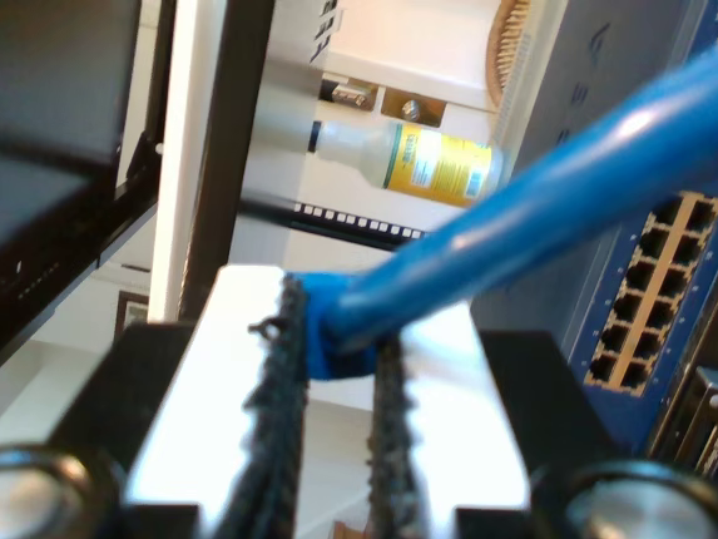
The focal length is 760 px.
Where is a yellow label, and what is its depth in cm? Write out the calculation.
Pixel: (441, 168)
Edges: (393, 155), (486, 178)
Size in the image = sqrt((486 - 393)^2 + (178 - 155)^2) = 96 px
Actual size: about 9.6 cm
Distance = focal length * actual size / size in the image = 760 * 9.6 / 96 = 76.0 cm
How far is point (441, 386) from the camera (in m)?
0.082
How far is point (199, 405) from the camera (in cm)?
7.6
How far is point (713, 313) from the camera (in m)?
0.305
